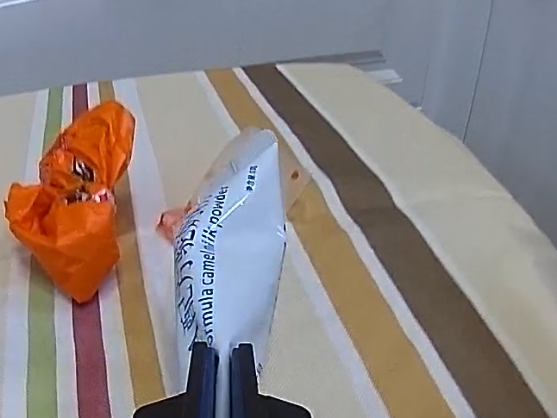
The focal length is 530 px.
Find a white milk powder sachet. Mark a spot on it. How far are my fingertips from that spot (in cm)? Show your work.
Where the fingertips would meet: at (224, 369), depth ≈ 13.1 cm
White milk powder sachet: at (229, 243), depth ≈ 14.7 cm
Forward = object depth - fingertip depth = 14.7 - 13.1 = 1.6 cm
Right of the fingertips ≈ 0.2 cm
Down from the fingertips ≈ -3.1 cm
Distance = √(forward² + right² + down²) = √(1.6² + 0.2² + (-3.1)²) = 3.5 cm
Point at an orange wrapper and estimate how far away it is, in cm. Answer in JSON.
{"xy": [61, 215], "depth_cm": 21.6}
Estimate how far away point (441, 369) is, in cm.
19.2
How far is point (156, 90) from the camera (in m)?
0.399
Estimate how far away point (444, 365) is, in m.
0.194
